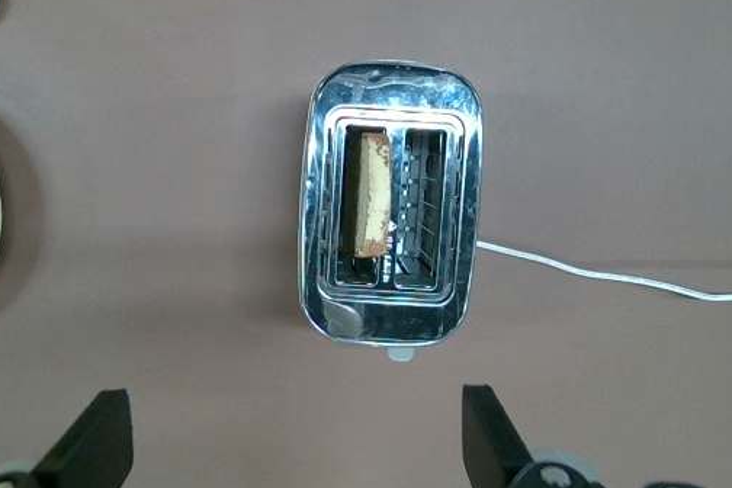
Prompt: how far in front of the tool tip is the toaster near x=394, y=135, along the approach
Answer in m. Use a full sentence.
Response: The axial distance from the jaws to the toaster near x=394, y=135 is 0.329 m.

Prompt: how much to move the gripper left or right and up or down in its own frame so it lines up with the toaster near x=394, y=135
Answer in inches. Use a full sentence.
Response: The in-plane displacement from the gripper axis to the toaster near x=394, y=135 amounts to 2.6 in right and 2.8 in up.

